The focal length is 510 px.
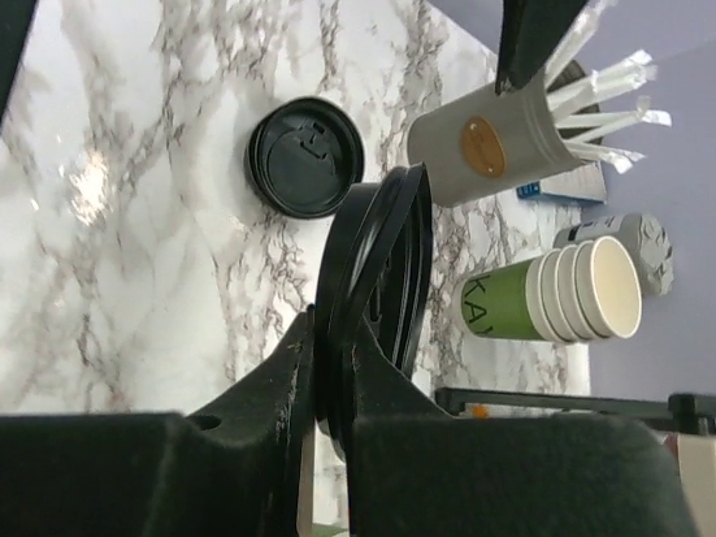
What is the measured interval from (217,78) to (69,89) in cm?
11.0

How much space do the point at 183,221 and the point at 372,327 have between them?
0.249 m

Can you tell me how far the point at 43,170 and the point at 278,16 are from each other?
246 millimetres

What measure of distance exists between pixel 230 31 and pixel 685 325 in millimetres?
626

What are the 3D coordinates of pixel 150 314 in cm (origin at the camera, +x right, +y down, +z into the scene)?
(-13.7, 3.0, 33.5)

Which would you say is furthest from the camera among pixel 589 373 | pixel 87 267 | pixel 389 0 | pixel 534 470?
pixel 589 373

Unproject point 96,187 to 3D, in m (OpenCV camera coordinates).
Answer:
(-0.168, -0.052, 0.325)

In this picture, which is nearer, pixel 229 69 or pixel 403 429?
pixel 403 429

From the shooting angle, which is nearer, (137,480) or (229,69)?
(137,480)

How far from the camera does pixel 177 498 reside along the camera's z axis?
4.0cm

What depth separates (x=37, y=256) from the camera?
297mm

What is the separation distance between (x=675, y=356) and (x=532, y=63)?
1.976ft

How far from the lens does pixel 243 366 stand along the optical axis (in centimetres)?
37.3

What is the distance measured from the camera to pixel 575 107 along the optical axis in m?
0.479

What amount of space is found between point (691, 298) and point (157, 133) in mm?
645

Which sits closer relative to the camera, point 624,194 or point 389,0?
point 389,0

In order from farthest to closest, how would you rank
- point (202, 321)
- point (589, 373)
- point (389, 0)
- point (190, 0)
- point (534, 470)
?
point (589, 373) → point (389, 0) → point (190, 0) → point (202, 321) → point (534, 470)

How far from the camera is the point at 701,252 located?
2.115ft

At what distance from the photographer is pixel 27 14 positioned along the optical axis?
31.5cm

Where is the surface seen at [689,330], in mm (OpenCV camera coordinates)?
(415, 78, 637)

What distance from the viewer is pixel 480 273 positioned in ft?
1.895

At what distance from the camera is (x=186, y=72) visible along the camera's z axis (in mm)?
378

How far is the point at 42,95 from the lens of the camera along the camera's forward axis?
312 millimetres
